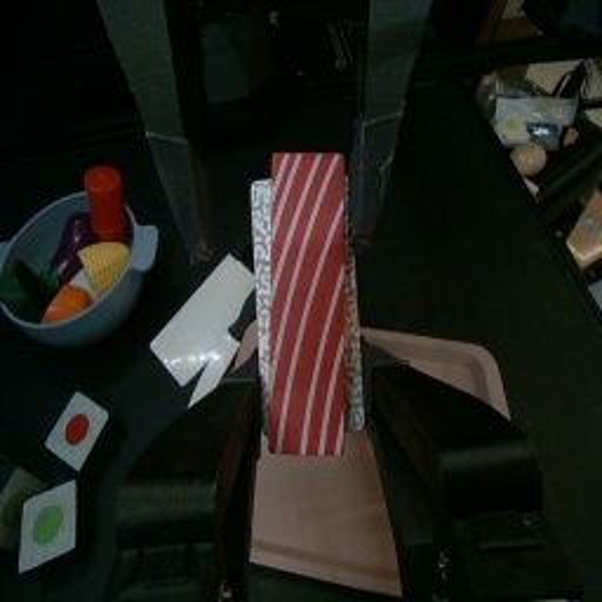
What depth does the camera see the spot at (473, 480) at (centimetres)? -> 7.2
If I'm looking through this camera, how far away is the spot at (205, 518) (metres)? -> 0.069
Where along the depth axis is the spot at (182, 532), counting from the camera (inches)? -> 2.7
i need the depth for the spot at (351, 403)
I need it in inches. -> 5.1
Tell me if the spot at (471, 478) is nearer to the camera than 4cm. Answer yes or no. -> No.
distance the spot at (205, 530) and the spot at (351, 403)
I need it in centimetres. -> 7.1
